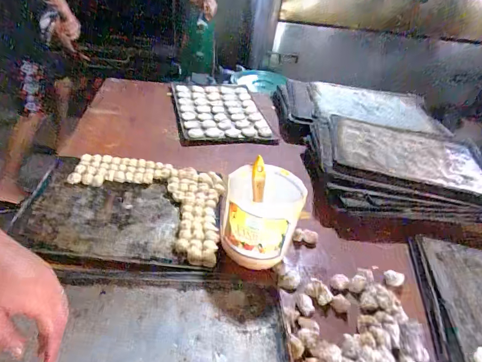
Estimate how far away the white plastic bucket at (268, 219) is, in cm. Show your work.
Edges: (265, 163), (265, 269)
True size ≈ 22.4 cm
Size in the image = 269 - 163 = 106 px
Focal length ≈ 340 px
Depth = focal length * true size / size in the image = 340 * 22.4 / 106 = 71.8 cm
